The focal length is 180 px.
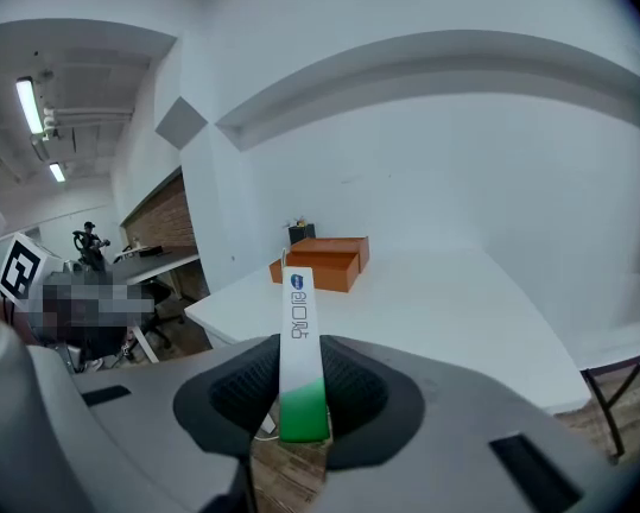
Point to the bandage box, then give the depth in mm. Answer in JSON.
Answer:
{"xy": [298, 322], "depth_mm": 106}

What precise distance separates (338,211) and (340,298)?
1.548ft

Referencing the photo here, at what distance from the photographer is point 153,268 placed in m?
1.026

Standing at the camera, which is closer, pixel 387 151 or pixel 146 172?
pixel 387 151

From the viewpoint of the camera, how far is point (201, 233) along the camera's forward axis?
3.408 ft

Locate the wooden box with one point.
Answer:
(325,264)

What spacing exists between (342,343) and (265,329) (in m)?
0.300

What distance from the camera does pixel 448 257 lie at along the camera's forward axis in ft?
1.889

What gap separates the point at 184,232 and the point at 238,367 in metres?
2.126

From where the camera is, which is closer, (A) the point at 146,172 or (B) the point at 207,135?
(B) the point at 207,135

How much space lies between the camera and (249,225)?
1.021 metres

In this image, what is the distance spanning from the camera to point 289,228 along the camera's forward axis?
0.818m

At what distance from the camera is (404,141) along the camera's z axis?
0.589m

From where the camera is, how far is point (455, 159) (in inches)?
20.95

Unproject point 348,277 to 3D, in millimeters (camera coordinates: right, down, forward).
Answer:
(72, 53, 454)

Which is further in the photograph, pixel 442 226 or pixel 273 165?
pixel 273 165

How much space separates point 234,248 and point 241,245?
0.173 feet

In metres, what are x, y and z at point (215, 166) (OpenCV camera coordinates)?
(-0.546, -0.475, 0.783)

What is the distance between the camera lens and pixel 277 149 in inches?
32.28
